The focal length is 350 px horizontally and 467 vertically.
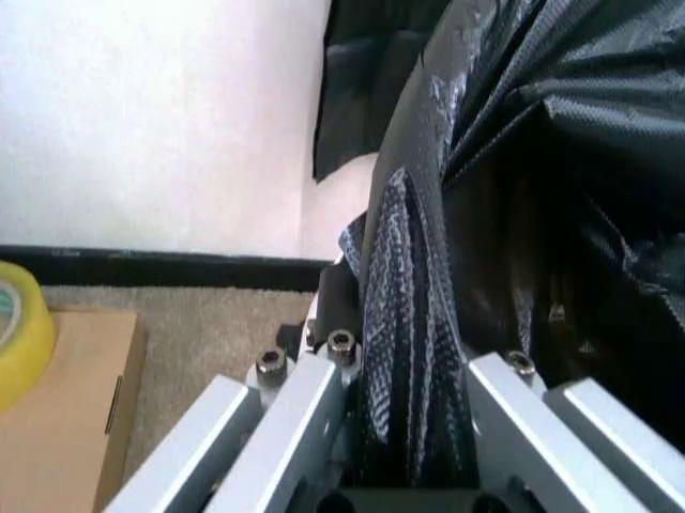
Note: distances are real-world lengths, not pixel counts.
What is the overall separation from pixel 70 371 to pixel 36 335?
4.2cm

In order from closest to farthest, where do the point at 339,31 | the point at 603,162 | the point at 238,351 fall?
the point at 603,162
the point at 339,31
the point at 238,351

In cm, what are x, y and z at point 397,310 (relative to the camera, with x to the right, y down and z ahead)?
(1.5, 1.0, 8.9)

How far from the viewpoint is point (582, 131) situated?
0.376ft

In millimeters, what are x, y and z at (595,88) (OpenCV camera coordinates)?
(85, -43, 114)

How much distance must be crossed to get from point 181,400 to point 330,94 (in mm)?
335

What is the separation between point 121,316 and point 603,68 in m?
0.478

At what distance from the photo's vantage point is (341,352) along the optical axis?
0.308 ft

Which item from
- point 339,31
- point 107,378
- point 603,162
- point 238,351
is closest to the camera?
point 603,162

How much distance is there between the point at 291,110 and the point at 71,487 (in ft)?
1.175

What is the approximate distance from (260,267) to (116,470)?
0.260 metres

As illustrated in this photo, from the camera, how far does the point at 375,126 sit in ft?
1.347

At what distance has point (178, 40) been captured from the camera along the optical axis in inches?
13.65

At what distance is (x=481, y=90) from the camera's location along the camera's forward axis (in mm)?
106

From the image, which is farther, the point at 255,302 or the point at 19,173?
the point at 255,302

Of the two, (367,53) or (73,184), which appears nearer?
(367,53)

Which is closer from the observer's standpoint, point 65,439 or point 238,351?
point 65,439

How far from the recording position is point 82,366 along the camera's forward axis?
1.227 ft

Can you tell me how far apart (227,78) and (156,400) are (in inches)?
12.01

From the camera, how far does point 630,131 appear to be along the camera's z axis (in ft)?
0.368

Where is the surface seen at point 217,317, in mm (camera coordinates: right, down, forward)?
(-183, 66, 513)

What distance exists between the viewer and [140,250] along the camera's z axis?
0.483m

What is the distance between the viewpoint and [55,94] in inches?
13.89
